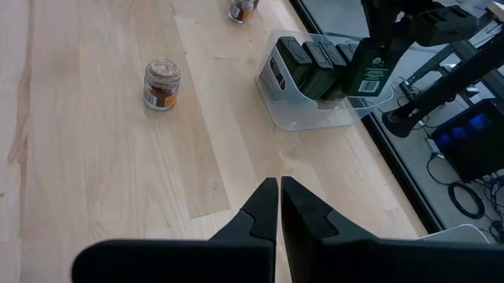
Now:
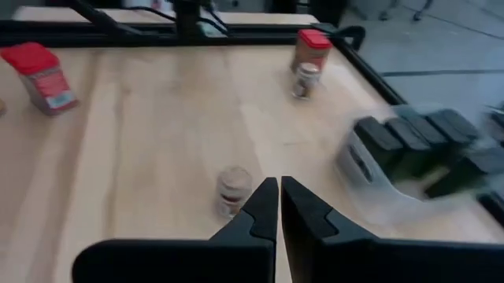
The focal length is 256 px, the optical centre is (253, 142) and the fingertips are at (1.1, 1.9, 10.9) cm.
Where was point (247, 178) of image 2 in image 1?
[175, 70]
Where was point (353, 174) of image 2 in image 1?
[272, 86]
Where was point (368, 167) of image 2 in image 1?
[283, 78]
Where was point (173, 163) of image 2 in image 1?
[98, 56]
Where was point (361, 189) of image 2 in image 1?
[277, 99]
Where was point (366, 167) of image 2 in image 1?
[283, 78]
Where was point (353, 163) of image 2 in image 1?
[273, 76]
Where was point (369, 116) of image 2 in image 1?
[290, 36]
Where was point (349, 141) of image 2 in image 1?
[271, 55]
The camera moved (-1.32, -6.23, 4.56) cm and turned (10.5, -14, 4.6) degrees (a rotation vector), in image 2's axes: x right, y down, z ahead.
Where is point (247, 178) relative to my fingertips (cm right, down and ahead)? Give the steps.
In image 1: (175, 70)
Lens distortion: small
With the camera's turn undone = (175, 70) rotated by (-10.5, 14, -4.6) degrees = (238, 124)
Disparity in y = 124 − 178 = -54 px
Pixels from centre = 124 − 142 = -18 px
Depth = (focal length × move down − pixels from centre × move ahead) ÷ disparity = (256 × (-6.23) − (-18) × 4.56) ÷ (-54) = (-1594.88 − (-82.08)) ÷ (-54) = -1512.8 ÷ (-54) = 28.0 cm
Right of the camera = (x − centre x) × depth ÷ focal length = (247 − 253) × 28.0 ÷ 256 = -0.7 cm
Down from the camera = (y − centre y) × depth ÷ focal length = (178 − 142) × 28.0 ÷ 256 = 3.9 cm
Offset = (right, down, depth) − fingertips = (-0.7, 3.9, 28.0) − (1.1, 1.9, 10.9) = (-1.8, 2.0, 17.1) cm
Would the fingertips close on that exact spot? no
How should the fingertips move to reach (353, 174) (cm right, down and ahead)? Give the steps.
In image 1: (272, 86)
Lens distortion: small
With the camera's turn undone = (272, 86) rotated by (-10.5, 14, -4.6) degrees = (333, 129)
Disparity in y = 129 − 174 = -45 px
Pixels from centre = 129 − 142 = -13 px
Depth = (focal length × move down − pixels from centre × move ahead) ÷ disparity = (256 × (-6.23) − (-13) × 4.56) ÷ (-45) = (-1594.88 − (-59.28)) ÷ (-45) = -1535.6 ÷ (-45) = 34.1 cm
Right of the camera = (x − centre x) × depth ÷ focal length = (353 − 253) × 34.1 ÷ 256 = 13.3 cm
Down from the camera = (y − centre y) × depth ÷ focal length = (174 − 142) × 34.1 ÷ 256 = 4.3 cm
Offset = (right, down, depth) − fingertips = (13.3, 4.3, 34.1) − (1.1, 1.9, 10.9) = (12.2, 2.4, 23.2) cm
Would the fingertips close on that exact spot? no
